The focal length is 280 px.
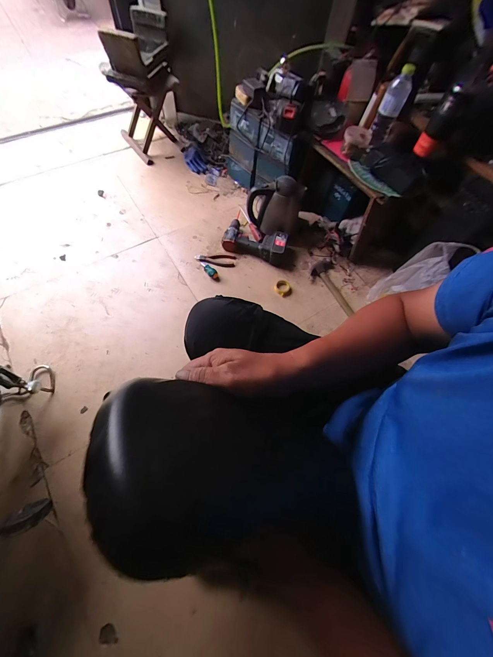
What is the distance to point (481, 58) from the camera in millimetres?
878

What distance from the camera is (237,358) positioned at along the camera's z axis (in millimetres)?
310

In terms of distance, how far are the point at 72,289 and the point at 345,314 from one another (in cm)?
99.2

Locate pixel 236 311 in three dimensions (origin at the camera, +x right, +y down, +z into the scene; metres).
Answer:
(-0.016, -0.026, 0.431)

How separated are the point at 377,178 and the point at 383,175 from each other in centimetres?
1.7

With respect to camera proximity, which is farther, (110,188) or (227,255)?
(110,188)

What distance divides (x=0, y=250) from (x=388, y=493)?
4.594ft

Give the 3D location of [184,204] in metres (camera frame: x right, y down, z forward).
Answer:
(-0.268, -0.534, 1.191)

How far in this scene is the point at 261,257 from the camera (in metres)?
1.086

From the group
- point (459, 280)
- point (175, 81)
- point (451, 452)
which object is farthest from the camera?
point (175, 81)

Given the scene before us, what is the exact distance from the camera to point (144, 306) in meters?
0.967

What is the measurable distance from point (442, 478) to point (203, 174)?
143.1cm

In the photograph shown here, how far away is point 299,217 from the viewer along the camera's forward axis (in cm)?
119.3

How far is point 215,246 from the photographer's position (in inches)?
43.95

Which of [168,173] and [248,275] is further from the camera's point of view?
[168,173]

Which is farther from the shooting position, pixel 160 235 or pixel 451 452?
pixel 160 235

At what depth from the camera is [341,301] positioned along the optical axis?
1.055 metres

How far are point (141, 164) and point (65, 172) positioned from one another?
1.105 feet

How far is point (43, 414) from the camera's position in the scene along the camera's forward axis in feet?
2.634

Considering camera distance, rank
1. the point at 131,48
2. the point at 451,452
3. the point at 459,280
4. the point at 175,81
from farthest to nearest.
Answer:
1. the point at 175,81
2. the point at 131,48
3. the point at 459,280
4. the point at 451,452

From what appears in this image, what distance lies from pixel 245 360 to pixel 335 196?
1.083 metres

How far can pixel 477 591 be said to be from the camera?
183mm

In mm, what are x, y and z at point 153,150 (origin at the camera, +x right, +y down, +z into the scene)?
(-459, -882, 1366)
